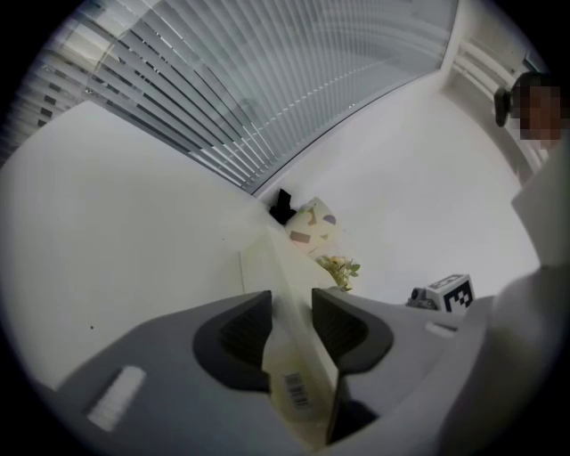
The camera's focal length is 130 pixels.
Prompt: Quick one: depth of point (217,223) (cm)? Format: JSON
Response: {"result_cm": 19.0}

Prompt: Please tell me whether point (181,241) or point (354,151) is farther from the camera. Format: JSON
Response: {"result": "point (354,151)"}

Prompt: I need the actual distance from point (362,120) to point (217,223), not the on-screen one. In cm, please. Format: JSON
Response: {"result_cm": 68.1}

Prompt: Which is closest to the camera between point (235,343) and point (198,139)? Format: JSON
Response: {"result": "point (235,343)"}

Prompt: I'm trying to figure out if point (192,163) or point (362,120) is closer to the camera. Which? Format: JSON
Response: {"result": "point (192,163)"}

